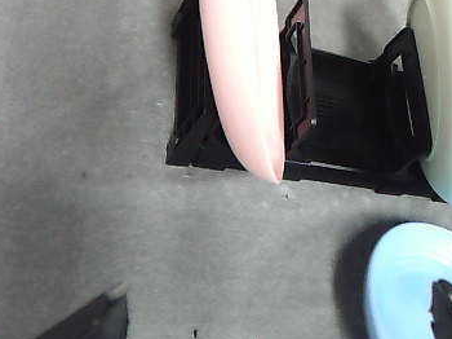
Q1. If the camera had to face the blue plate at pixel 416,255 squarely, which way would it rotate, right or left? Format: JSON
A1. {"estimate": "right"}

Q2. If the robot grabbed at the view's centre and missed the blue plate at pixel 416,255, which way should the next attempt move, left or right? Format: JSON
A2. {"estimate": "right"}

